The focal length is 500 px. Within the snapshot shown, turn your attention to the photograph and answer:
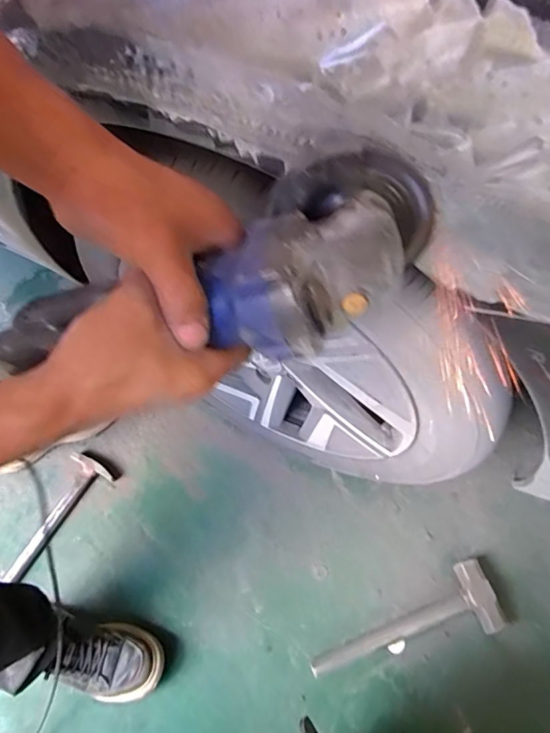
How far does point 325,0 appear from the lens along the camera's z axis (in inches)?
10.10

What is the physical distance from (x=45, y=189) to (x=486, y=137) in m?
0.238

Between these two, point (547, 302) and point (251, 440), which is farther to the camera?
point (251, 440)

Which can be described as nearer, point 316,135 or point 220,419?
point 316,135

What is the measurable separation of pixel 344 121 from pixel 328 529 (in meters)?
0.749

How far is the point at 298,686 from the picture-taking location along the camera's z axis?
2.574 feet

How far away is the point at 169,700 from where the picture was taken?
0.800 m

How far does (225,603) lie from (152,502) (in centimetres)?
23.3

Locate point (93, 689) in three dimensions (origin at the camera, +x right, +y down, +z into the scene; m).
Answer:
(-0.279, 0.497, 0.775)

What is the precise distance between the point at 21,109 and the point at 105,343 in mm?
123

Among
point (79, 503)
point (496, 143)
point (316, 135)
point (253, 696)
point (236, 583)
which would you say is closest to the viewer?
point (496, 143)

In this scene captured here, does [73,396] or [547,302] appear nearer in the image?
[73,396]

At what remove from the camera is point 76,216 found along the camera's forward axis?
273 mm

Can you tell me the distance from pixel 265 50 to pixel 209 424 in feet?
2.586

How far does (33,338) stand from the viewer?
0.333 m

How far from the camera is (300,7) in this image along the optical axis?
0.867 feet

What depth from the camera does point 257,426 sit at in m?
0.928

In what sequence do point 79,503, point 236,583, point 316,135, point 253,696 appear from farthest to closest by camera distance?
point 79,503 > point 236,583 > point 253,696 > point 316,135

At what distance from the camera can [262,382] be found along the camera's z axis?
31.47 inches

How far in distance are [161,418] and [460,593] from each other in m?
0.627

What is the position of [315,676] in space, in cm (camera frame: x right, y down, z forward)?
(6.3, 48.3, 78.5)

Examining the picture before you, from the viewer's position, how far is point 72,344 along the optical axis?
27.4cm

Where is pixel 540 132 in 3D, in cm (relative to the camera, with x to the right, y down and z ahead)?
(13.4, -11.8, 25.5)
